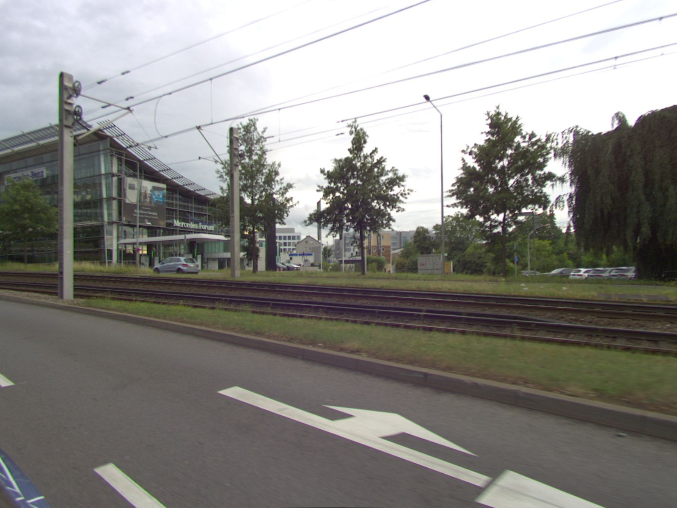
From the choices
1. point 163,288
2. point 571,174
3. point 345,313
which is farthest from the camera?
point 571,174

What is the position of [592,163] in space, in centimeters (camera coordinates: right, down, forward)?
(1471, -512, 2452)

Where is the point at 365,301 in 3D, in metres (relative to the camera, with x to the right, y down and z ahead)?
(0.81, 1.39, 12.76)

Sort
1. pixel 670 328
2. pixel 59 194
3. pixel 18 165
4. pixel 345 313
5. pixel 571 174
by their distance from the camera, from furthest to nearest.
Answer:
pixel 18 165 > pixel 571 174 > pixel 59 194 > pixel 345 313 > pixel 670 328

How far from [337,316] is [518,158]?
768 inches

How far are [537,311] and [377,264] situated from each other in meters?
52.8

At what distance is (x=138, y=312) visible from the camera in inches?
401

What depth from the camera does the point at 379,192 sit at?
29187 millimetres

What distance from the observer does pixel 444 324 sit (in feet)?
31.7

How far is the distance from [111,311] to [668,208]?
83.0 feet

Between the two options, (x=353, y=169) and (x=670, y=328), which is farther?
(x=353, y=169)

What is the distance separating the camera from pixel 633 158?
76.4ft

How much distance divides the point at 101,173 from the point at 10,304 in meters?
59.6

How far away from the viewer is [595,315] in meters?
9.55

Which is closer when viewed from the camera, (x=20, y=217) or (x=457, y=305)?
(x=457, y=305)

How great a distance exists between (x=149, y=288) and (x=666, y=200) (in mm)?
26148

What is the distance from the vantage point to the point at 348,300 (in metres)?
13.4

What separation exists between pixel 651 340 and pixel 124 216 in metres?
72.3

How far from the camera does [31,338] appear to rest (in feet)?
25.8

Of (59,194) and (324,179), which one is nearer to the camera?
(59,194)

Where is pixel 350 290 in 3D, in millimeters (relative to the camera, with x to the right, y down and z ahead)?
(422, 1290, 15312)

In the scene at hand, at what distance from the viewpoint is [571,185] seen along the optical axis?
2711cm

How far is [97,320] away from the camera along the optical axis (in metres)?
10.2
